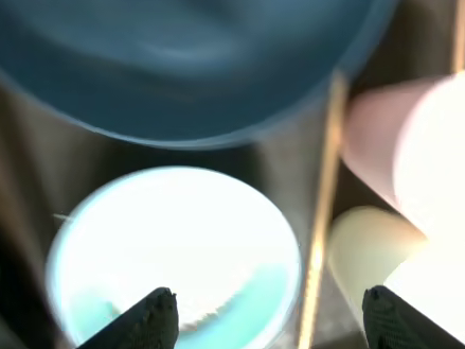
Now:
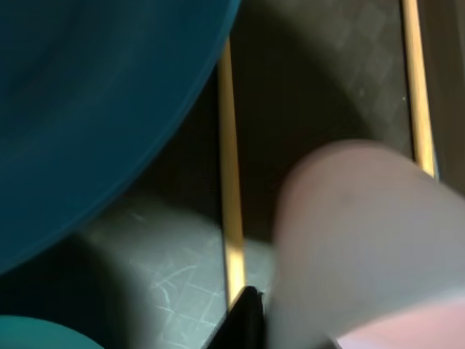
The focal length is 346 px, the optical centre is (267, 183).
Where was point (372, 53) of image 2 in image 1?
[430, 50]
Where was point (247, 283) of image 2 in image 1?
[329, 186]
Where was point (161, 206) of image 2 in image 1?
[291, 128]
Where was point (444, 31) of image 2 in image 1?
out of view
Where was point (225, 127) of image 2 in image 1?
[334, 86]
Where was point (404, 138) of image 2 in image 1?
hidden
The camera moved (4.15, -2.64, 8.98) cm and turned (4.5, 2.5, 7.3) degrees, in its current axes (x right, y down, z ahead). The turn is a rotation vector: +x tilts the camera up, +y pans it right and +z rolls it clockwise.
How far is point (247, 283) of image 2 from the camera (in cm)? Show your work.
In image 1: (329, 186)
Lens distortion: small
Corrected for the turn = (329, 186) rotated by (-4.5, -2.5, -7.3) degrees = (315, 206)
Disparity in y = 206 - 283 = -77 px
Pixels from centre = 206 - 183 = 23 px
Depth = (focal length * move down - pixels from centre * move ahead) / disparity = (346 * (-2.64) - 23 * 8.98) / (-77) = (-913.44 - 206.54) / (-77) = -1119.98 / (-77) = 14.5 cm
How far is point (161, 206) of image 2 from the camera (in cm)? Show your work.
In image 1: (291, 128)
Lens distortion: small
Corrected for the turn = (291, 128) rotated by (-4.5, -2.5, -7.3) degrees = (270, 154)
Disparity in x = 270 - 161 = 109 px
Pixels from centre = 270 - 267 = 3 px
Depth = (focal length * move right - pixels from centre * move ahead) / disparity = (346 * 4.15 - 3 * 8.98) / 109 = (1435.9 - 26.94) / 109 = 1408.96 / 109 = 12.9 cm
